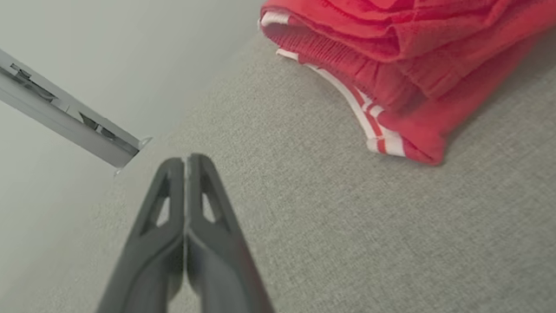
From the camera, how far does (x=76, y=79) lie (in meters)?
0.675

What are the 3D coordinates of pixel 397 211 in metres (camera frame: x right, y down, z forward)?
(0.049, 0.023, 0.201)

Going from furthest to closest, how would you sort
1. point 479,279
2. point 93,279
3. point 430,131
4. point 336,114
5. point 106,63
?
1. point 106,63
2. point 93,279
3. point 336,114
4. point 430,131
5. point 479,279

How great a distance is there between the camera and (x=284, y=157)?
265 millimetres

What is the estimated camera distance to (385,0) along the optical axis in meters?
0.190

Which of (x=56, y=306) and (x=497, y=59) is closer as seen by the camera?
(x=497, y=59)

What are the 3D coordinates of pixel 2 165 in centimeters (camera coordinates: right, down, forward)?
(-50.2, 1.9, 70.8)

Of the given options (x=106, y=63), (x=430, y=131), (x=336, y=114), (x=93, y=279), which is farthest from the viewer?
(x=106, y=63)

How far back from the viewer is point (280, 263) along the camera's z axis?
0.729 feet

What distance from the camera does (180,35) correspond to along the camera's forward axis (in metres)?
0.687

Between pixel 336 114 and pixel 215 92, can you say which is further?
pixel 215 92

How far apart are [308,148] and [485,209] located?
9.8 cm

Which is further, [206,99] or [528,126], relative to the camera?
[206,99]

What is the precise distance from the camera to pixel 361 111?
0.231m

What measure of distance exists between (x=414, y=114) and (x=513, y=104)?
0.037m

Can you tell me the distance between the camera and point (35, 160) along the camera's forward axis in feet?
2.381

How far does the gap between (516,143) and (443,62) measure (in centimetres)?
4.2

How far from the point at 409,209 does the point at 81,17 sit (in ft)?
1.978

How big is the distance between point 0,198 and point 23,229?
0.304 ft

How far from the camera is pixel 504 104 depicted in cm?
19.8

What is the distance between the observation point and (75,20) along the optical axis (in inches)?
24.31

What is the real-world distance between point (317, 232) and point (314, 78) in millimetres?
113

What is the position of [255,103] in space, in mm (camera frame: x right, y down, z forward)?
(-17, -39, 322)
